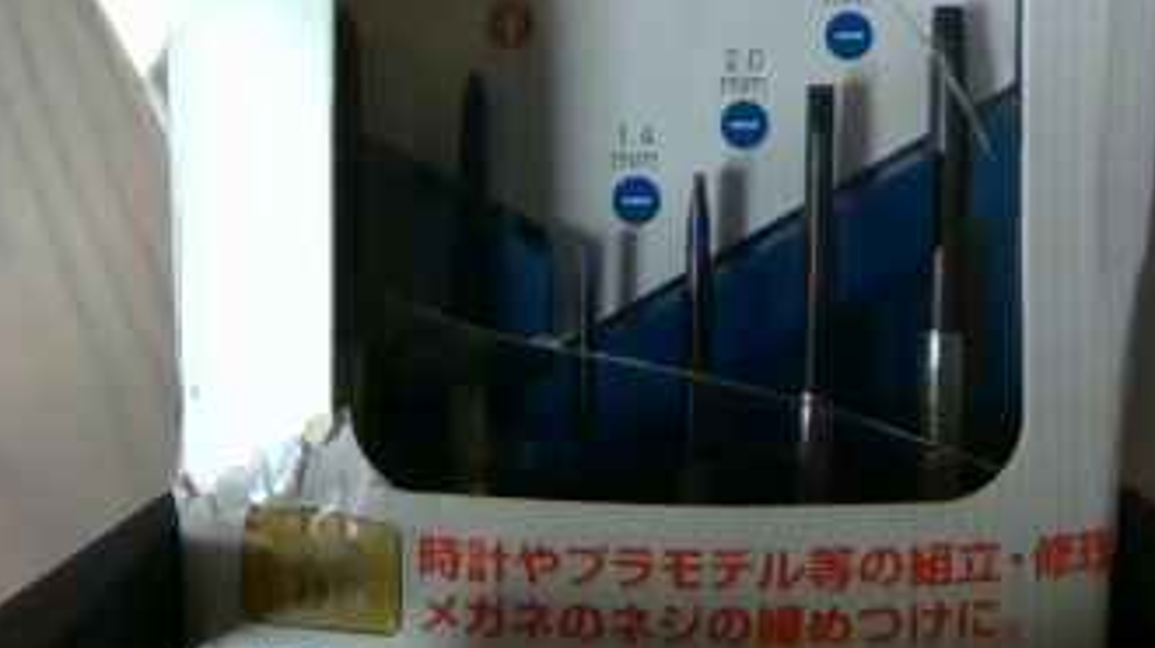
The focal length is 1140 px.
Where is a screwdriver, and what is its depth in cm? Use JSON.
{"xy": [953, 124], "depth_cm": 8.6}
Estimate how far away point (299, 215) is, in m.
0.083
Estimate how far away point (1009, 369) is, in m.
0.083
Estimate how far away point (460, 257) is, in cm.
9.0
